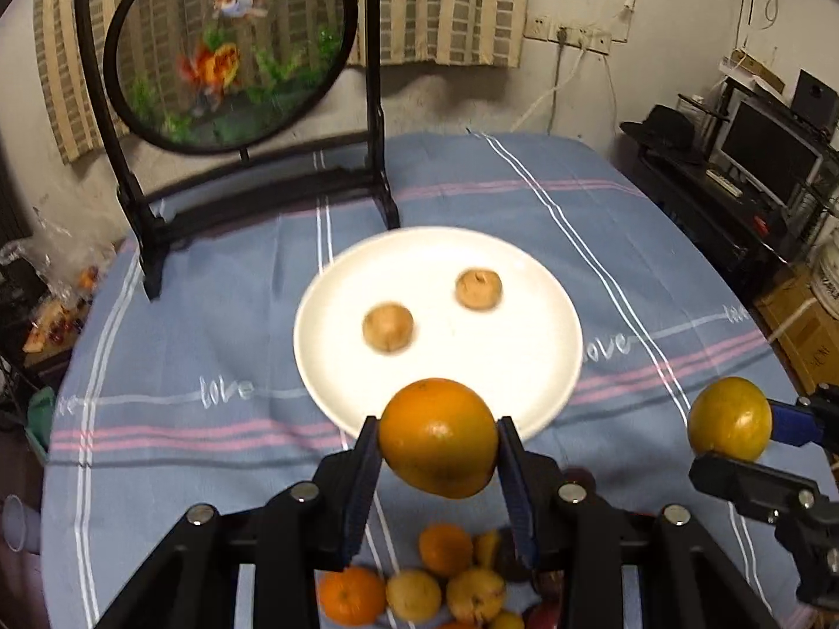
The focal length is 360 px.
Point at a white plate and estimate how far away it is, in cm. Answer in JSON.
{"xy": [332, 372], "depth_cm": 29.4}
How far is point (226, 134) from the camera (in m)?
0.326
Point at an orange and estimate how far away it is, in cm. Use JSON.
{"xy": [437, 437], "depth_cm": 9.9}
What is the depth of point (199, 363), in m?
0.298
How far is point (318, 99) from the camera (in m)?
0.340
